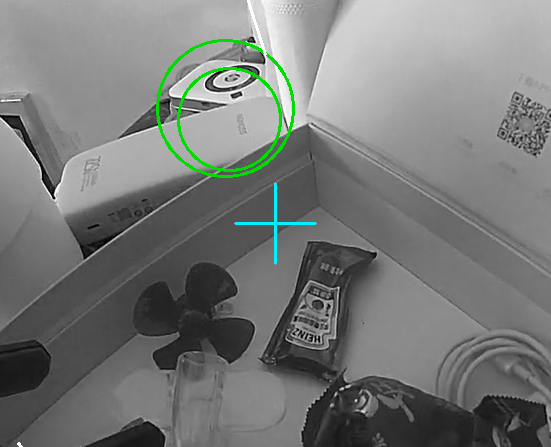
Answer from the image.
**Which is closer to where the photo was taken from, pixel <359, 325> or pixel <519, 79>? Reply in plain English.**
Pixel <519, 79> is closer.

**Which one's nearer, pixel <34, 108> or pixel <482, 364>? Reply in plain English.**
Pixel <482, 364> is closer to the camera.

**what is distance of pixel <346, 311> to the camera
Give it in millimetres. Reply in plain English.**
Roughly 228 mm.

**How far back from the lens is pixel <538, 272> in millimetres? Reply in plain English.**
170 mm, roughly.

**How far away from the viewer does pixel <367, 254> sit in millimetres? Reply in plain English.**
249 mm from the camera.

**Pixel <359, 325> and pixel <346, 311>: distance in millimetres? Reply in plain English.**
Just about 10 mm.

